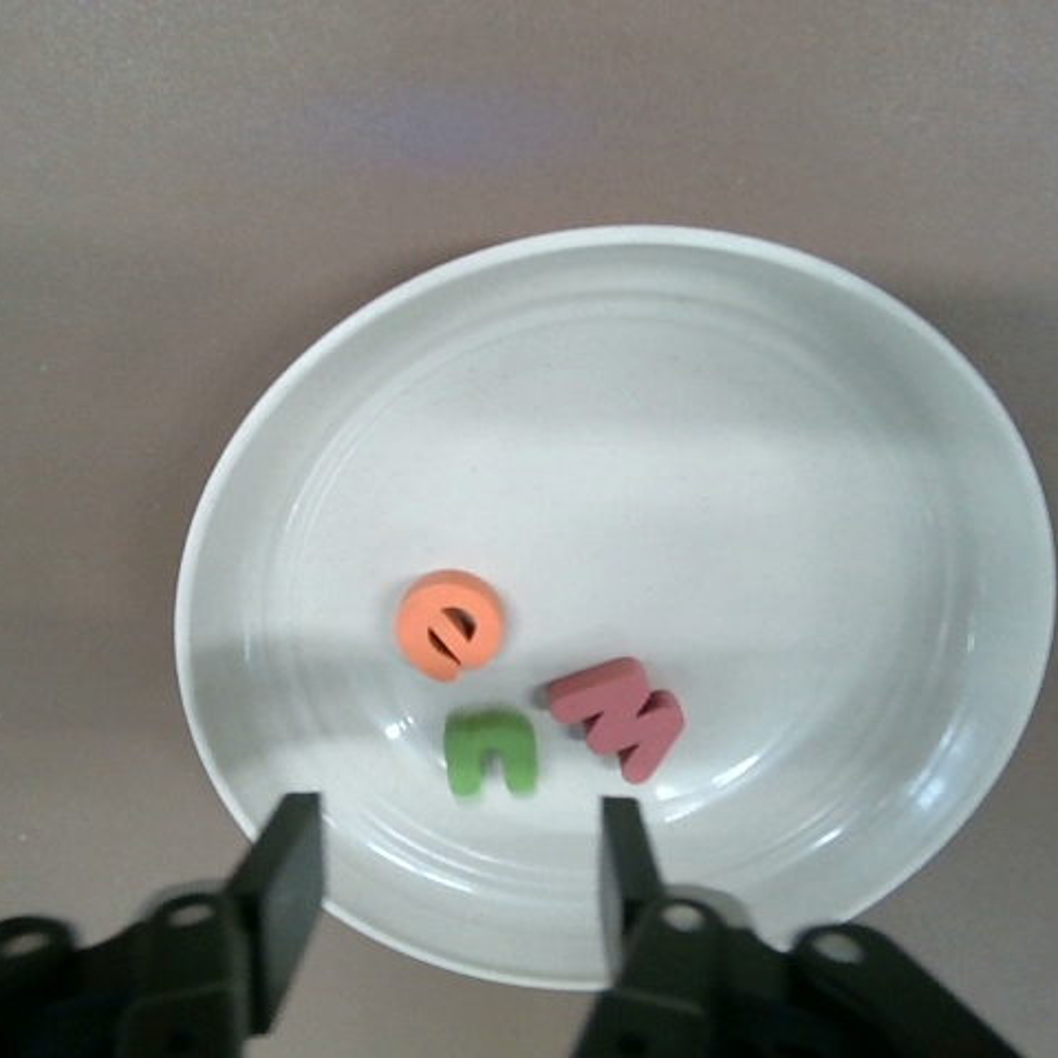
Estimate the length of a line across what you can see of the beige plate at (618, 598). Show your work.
Real size ≈ 19.3 cm
Edges: (183, 707), (1041, 495)
Size in the image = √((1041 - 183)² + (707 - 495)²) = 884 px
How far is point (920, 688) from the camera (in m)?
0.213
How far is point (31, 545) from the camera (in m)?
0.208
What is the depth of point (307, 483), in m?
0.189
